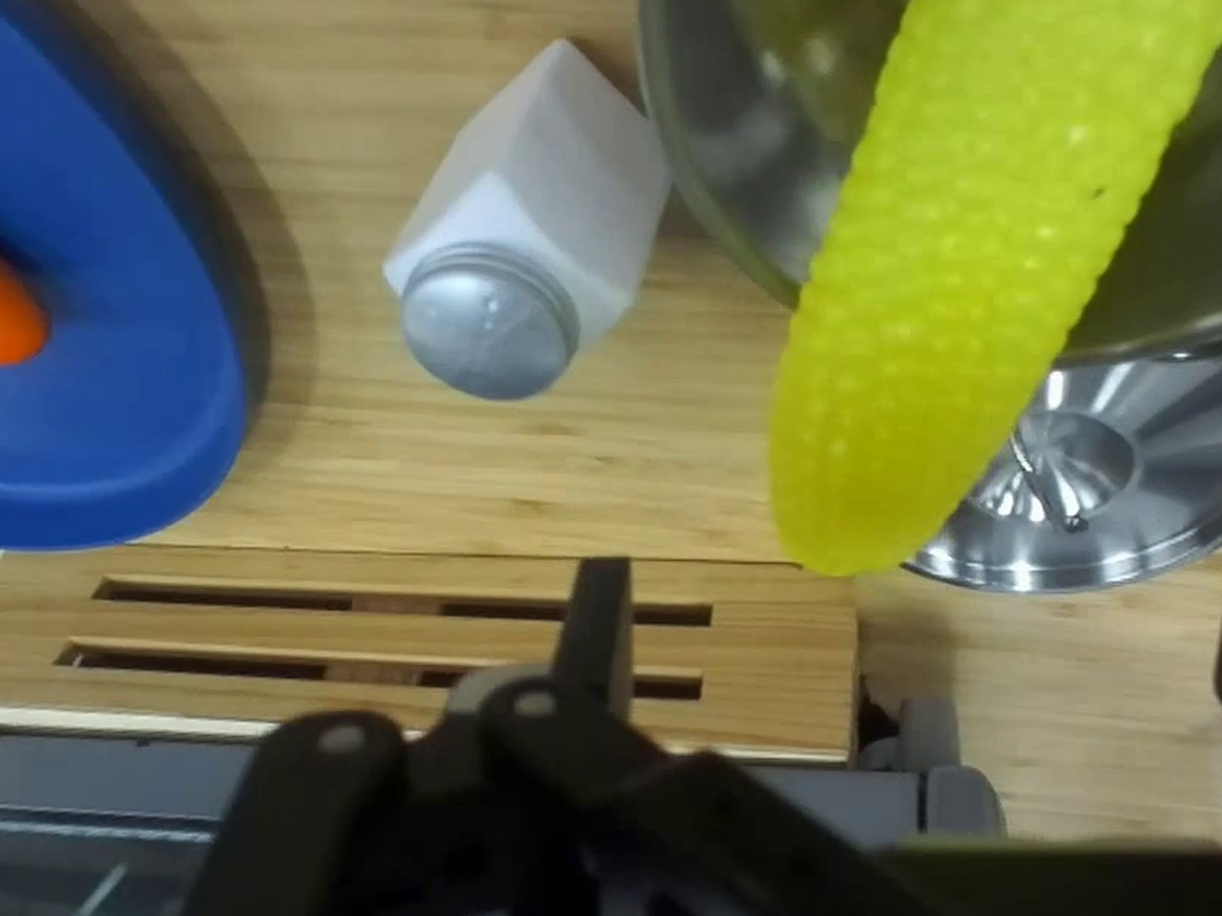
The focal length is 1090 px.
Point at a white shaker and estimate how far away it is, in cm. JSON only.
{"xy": [524, 248], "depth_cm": 18.7}
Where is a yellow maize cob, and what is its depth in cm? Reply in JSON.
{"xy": [1071, 18], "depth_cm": 14.2}
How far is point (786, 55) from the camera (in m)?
0.186
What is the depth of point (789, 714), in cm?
31.6
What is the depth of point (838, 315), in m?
0.165
